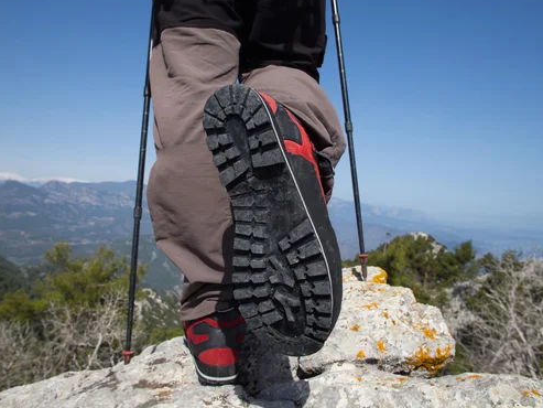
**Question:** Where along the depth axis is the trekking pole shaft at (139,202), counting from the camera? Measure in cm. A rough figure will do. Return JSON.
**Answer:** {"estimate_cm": 105}

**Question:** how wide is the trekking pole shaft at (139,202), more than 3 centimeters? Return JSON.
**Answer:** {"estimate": false}

